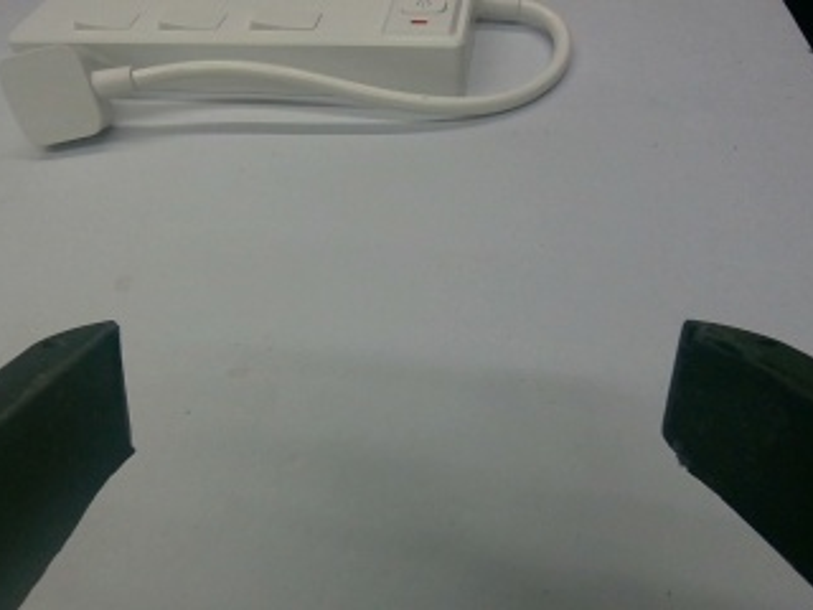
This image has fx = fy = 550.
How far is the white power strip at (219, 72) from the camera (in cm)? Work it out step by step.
Real size ≈ 22.9 cm
Opposite edges: (1, 72), (562, 72)
Apparent size = 562 - 1 = 561 px
Distance = focal length * real size / apparent size = 550 * 22.9 / 561 = 22.5 cm
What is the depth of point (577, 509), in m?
0.131
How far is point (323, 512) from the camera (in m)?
0.137
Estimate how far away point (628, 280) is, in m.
0.169
